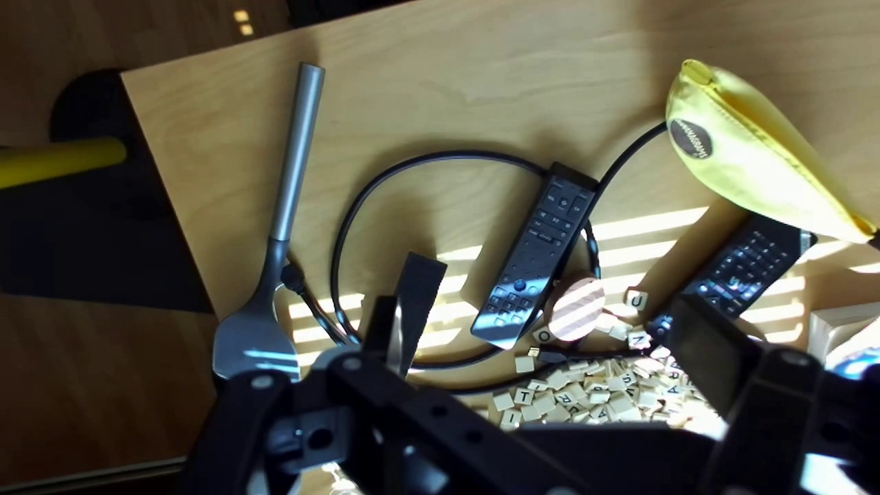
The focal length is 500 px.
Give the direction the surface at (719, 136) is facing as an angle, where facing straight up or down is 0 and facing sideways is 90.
64°
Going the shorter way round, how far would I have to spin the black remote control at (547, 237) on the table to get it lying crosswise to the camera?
67°
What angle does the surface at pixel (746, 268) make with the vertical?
82°
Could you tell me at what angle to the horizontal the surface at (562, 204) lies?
1°
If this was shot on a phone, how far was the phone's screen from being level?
18°
